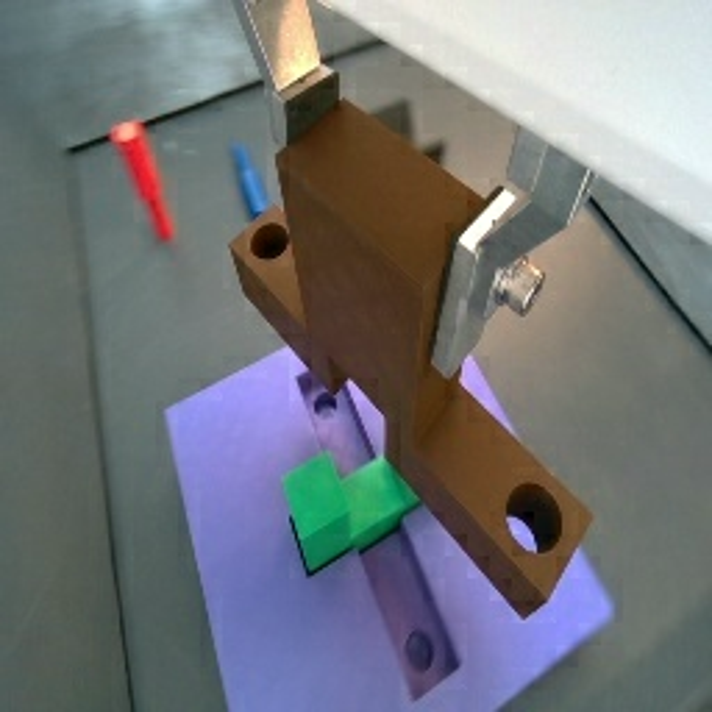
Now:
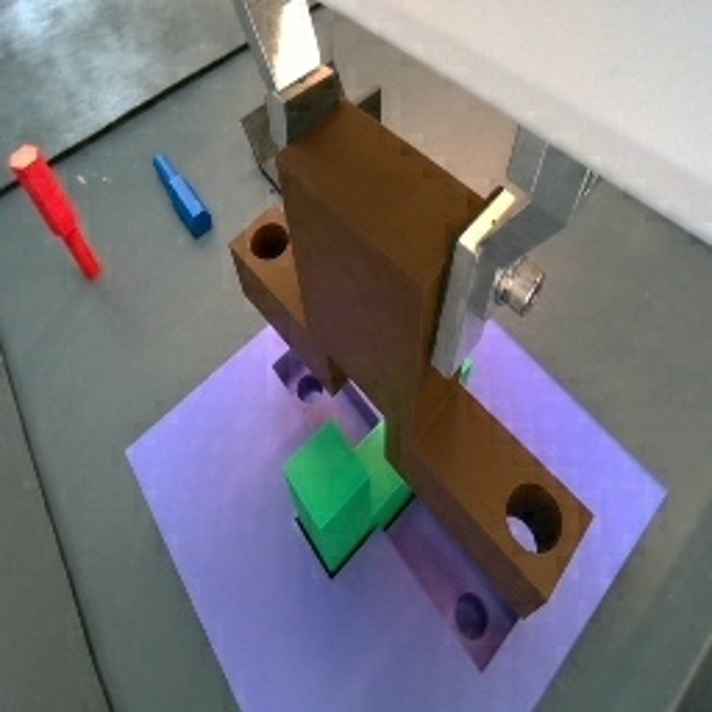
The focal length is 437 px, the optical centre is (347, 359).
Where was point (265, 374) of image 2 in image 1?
[287, 381]
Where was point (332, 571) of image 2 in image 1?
[311, 571]
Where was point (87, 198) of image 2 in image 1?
[172, 166]
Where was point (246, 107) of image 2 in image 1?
hidden
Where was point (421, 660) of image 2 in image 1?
[366, 672]
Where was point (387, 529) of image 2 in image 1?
[363, 553]
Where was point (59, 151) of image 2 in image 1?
[157, 115]
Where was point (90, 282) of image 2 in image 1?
[163, 243]
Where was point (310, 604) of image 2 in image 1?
[287, 592]
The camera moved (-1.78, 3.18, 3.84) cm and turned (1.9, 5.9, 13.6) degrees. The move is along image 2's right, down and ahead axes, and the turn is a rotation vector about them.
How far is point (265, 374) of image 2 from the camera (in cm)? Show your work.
Same point in image 1: (287, 381)
Lens distortion: small
Without the rotation = (287, 381) rotated by (-1.9, -5.9, -13.6) degrees = (249, 415)
Shift in y = 415 - 374 = 41 px
Pixels from centre = 415 - 359 = 56 px
Depth = (focal length · move down - pixels from centre · move ahead) / shift = (437 · 3.18 - 56 · 3.84) / 41 = (1389.66 - 215.04) / 41 = 1174.62 / 41 = 28.6 cm
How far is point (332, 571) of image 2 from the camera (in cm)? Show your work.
Same point in image 1: (311, 571)
Lens distortion: small, but non-square pixels can throw off triangulation
Depth ≈ 23.9 cm
